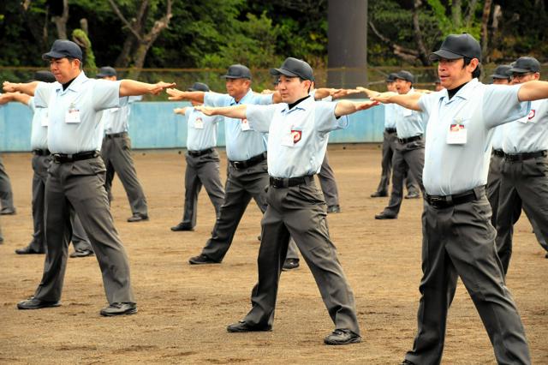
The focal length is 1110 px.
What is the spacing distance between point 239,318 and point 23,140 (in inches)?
872

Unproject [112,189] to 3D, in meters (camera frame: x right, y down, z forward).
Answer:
(-3.17, 0.14, 21.70)

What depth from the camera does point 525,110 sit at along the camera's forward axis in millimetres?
6918

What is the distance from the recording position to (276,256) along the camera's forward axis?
866 centimetres

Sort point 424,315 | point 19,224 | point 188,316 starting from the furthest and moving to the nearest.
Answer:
point 19,224 > point 188,316 > point 424,315

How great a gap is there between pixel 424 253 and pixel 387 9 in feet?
127

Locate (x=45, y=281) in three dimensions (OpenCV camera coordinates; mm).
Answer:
(-2041, 885, 9898)

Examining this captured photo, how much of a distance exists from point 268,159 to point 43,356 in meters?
2.28

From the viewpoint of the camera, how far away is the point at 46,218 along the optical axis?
983cm

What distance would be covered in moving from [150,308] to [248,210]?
8.54 m

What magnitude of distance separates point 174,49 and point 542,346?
116 feet

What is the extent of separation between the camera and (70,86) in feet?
31.7

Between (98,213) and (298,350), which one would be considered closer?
(298,350)

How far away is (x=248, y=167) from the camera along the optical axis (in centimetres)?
1210

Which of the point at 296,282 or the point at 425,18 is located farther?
the point at 425,18

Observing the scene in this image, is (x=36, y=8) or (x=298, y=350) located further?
(x=36, y=8)

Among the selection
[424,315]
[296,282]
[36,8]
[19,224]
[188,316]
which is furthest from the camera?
[36,8]

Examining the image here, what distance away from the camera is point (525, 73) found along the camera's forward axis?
10383 millimetres

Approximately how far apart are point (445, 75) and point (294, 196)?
186 centimetres

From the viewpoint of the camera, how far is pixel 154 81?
32250 mm

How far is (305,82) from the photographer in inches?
340

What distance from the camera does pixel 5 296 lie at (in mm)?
10547

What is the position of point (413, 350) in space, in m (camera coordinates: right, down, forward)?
(0.92, 1.11, 7.30)
